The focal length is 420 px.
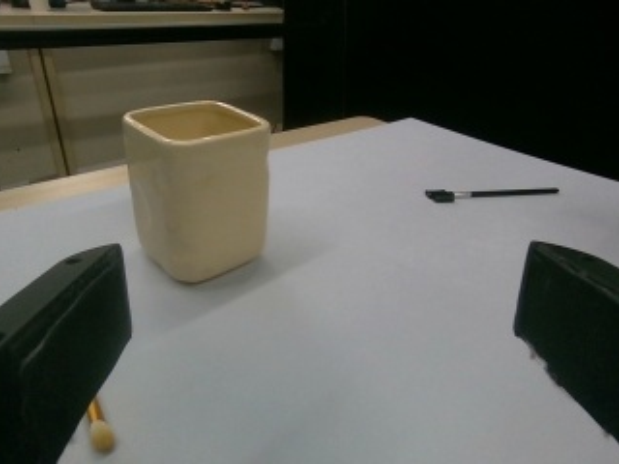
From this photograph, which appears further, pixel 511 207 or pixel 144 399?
pixel 511 207

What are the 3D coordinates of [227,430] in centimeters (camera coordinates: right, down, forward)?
(-4.2, 10.0, 20.9)

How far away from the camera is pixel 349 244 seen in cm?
37.1

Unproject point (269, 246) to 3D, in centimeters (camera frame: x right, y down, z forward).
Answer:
(-3.4, 1.2, 35.8)

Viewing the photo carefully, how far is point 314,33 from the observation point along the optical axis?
4.574ft

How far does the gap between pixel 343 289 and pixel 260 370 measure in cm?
9.9

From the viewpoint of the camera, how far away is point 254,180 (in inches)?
11.42

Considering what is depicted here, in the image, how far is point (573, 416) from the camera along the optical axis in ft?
0.783

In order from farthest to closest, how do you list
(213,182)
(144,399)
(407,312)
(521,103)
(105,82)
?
(105,82) → (521,103) → (407,312) → (213,182) → (144,399)

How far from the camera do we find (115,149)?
4.885 ft

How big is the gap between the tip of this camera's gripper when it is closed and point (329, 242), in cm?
25.7

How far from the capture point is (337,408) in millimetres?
227

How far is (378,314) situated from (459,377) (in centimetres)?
6.5

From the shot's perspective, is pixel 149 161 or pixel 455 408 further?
pixel 149 161

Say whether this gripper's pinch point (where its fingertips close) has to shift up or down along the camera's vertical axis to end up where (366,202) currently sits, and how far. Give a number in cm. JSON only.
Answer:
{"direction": "up", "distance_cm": 3.9}

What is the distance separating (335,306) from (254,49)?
1.663m

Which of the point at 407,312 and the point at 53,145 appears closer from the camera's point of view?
the point at 407,312

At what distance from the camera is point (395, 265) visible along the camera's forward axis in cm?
34.8

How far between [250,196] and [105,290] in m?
0.218

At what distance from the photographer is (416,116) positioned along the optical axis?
133.4 centimetres

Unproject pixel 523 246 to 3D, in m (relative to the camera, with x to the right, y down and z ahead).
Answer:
(0.192, 0.013, 0.391)

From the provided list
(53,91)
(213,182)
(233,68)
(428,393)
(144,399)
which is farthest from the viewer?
(233,68)

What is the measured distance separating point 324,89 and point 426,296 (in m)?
1.336

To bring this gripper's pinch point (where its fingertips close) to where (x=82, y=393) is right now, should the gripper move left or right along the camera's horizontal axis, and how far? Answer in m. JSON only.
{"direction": "left", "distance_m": 0.041}

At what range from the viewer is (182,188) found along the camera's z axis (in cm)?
25.5

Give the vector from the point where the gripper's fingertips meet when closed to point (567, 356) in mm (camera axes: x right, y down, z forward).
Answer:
(46, 16, -33)

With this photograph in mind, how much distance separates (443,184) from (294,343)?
31.3cm
